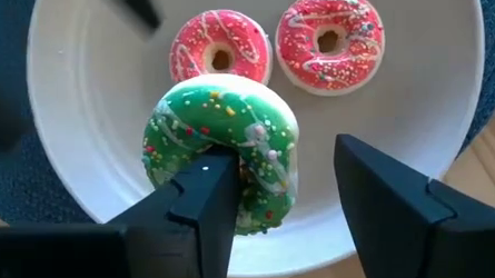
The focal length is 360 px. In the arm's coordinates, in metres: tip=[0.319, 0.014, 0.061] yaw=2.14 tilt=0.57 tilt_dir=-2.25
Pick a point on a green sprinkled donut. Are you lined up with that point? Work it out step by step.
Green sprinkled donut: at (218, 137)
Going straight down, the gripper lands at: (293, 147)
Offset right in the image ≈ -0.016 m
Offset up in the image ≈ 0.002 m
Image right, in the arm's axes = (cos(yaw), sin(yaw)) = (cos(2.14), sin(2.14)) = (-0.539, 0.842)
Image up, in the arm's axes = (-sin(yaw), cos(yaw)) = (-0.842, -0.539)
Move = offset right * image right + offset up * image up = -0.016 * (-0.539, 0.842) + 0.002 * (-0.842, -0.539) = (0.007, -0.015) m
Goal = tip + move = (0.319, 0.014) + (0.007, -0.015) = (0.326, -0.001) m
Distance to move = sqrt(0.007^2 + (-0.015)^2) = 0.017 m
Lined up (within 0.02 m)? 0.017 < 0.02, so yes
